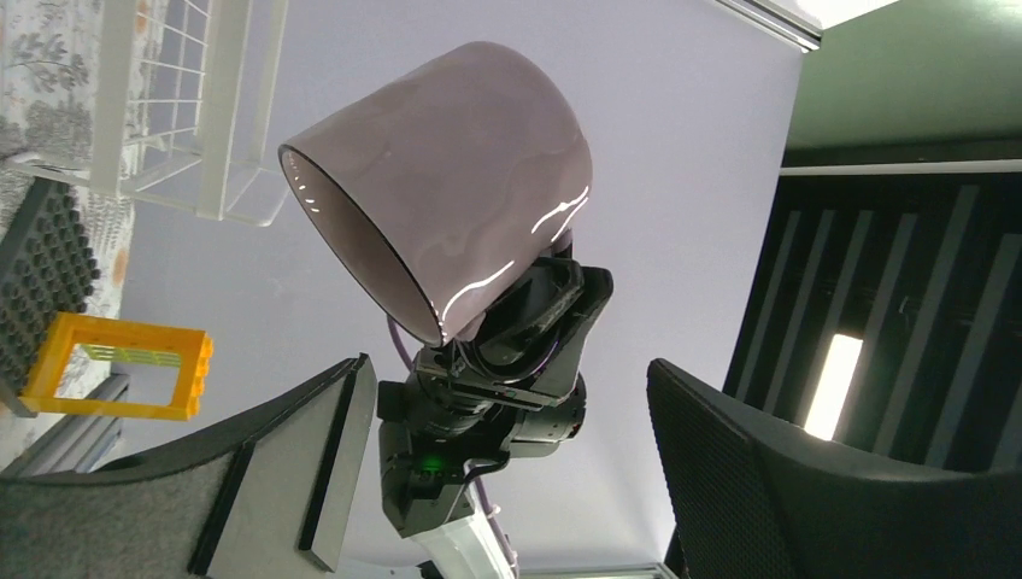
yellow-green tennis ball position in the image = Not in frame
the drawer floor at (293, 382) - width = Drawer floor not found
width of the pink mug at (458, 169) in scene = 10.6 centimeters
